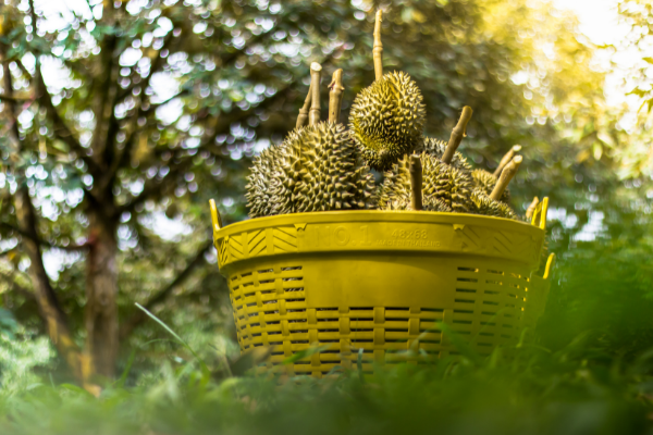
Looking through the camera, the basket rim seen at (377, 216) is about one hundred eleven centimetres away.
Between the spot at (263, 253) and the spiky durian fruit seen at (387, 120), the one lying at greater depth is the spiky durian fruit seen at (387, 120).
The durian husk seen at (310, 174) sits one hundred twenty-six centimetres from the camera.
From where the picture was taken, the spot at (365, 186) is about one hundred twenty-seven centimetres away.
Checking the spot at (401, 99) against the yellow plastic basket seen at (381, 284), the farther from the camera turns out to be the spot at (401, 99).
